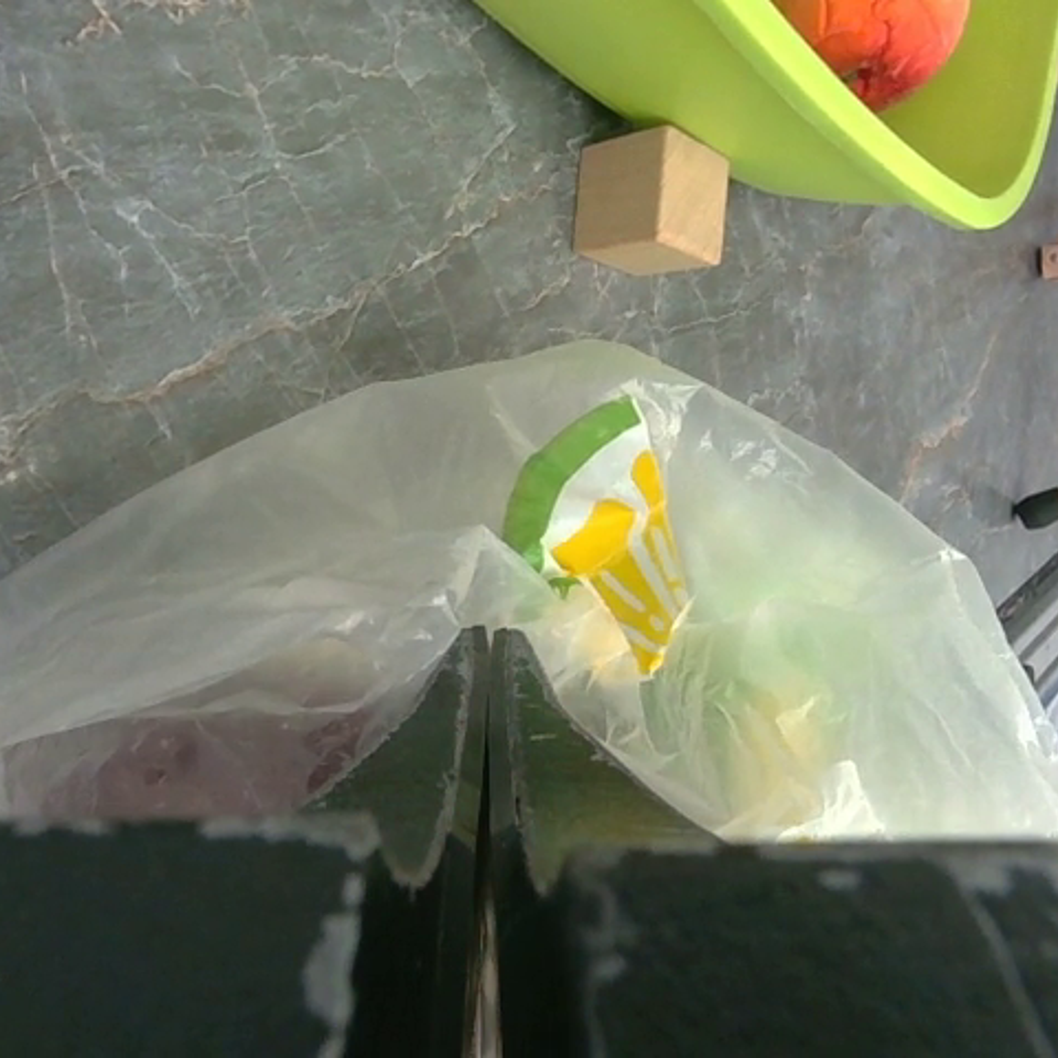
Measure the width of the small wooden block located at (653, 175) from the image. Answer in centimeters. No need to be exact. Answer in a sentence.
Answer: The breadth of the small wooden block located at (653, 175) is about 4 centimeters.
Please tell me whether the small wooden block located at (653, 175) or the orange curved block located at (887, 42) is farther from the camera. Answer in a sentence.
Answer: Measured from the camera, the farther of the small wooden block located at (653, 175) and the orange curved block located at (887, 42) is the orange curved block.
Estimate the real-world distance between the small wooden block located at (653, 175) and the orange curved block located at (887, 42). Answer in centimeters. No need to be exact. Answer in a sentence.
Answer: The real-world distance between the small wooden block located at (653, 175) and the orange curved block located at (887, 42) is approximately 10 centimeters.
